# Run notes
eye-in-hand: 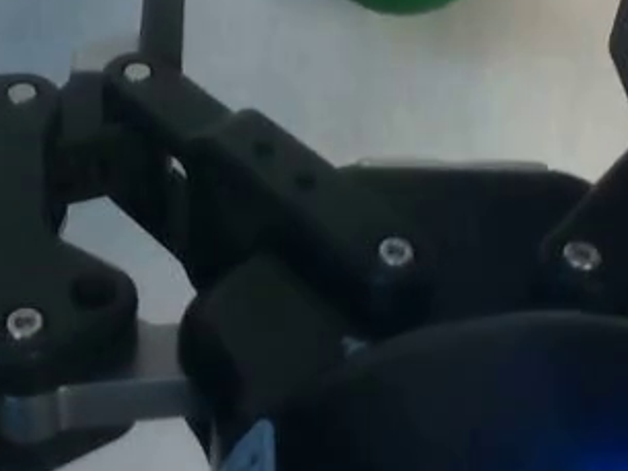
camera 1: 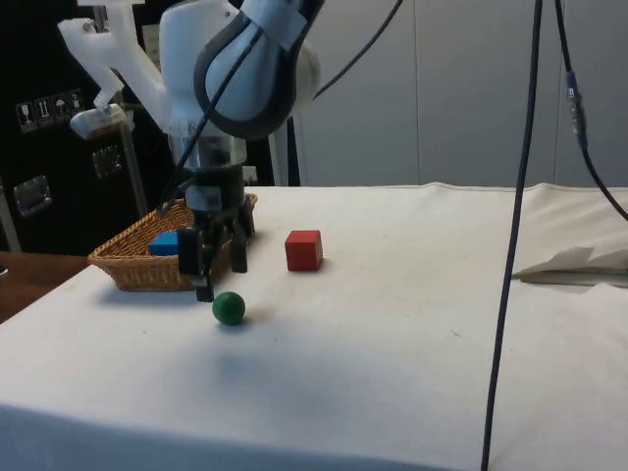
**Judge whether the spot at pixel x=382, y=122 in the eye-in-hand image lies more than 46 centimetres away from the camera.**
no

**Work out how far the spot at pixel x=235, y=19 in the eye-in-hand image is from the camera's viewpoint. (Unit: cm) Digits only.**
31.4

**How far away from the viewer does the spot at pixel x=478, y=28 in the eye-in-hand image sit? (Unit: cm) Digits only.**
31.7

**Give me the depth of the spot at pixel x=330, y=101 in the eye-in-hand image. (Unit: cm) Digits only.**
33.1

